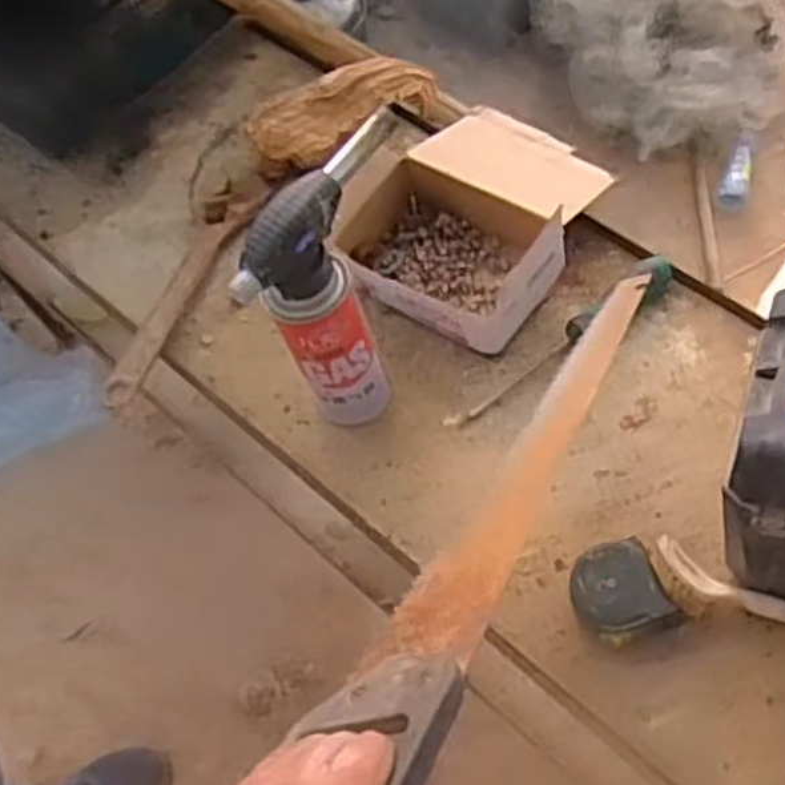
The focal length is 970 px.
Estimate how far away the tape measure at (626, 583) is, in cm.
71.1
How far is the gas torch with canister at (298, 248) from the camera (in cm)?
75.9
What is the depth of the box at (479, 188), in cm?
87.6
